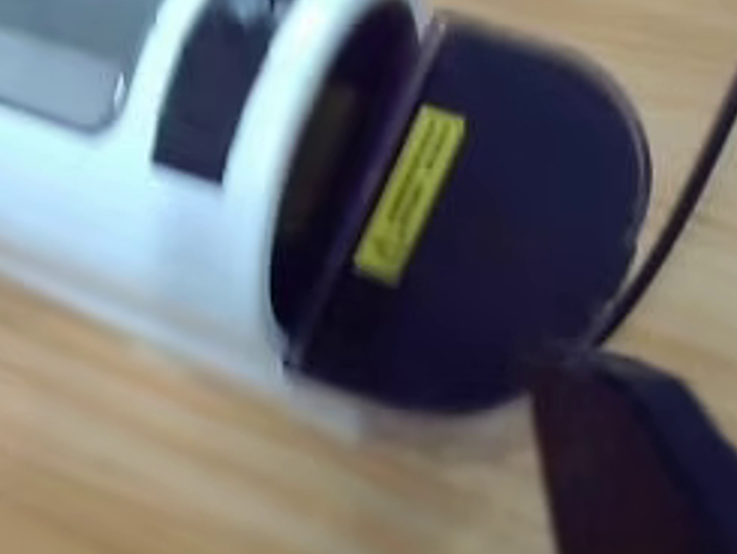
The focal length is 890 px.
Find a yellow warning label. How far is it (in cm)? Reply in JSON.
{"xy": [434, 143], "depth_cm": 23.6}
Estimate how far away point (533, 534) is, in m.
0.372
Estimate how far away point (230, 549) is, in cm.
40.7
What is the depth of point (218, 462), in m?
0.416
